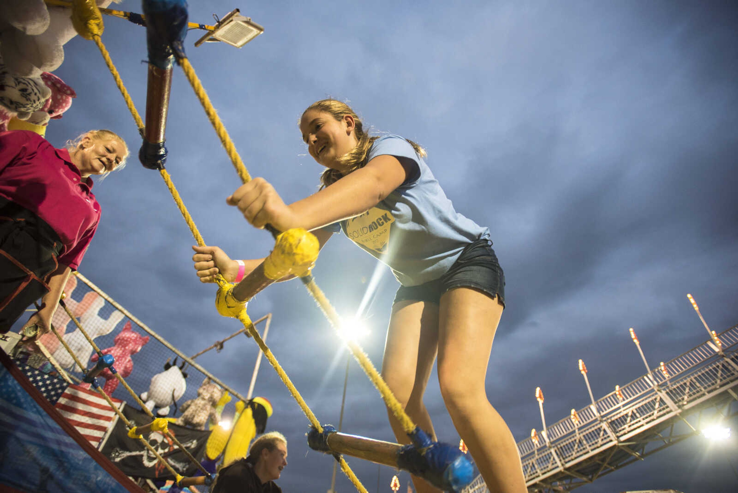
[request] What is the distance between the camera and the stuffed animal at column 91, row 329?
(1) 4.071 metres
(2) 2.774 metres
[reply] (2)
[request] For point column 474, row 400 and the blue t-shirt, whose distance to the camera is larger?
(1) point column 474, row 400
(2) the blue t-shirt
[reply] (2)
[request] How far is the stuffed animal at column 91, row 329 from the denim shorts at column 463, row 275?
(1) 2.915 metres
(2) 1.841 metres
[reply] (1)
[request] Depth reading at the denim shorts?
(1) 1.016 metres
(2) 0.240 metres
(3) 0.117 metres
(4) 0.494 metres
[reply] (1)
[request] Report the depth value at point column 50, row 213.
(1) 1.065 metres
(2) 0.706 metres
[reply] (1)
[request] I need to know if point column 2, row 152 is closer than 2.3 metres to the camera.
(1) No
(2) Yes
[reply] (2)
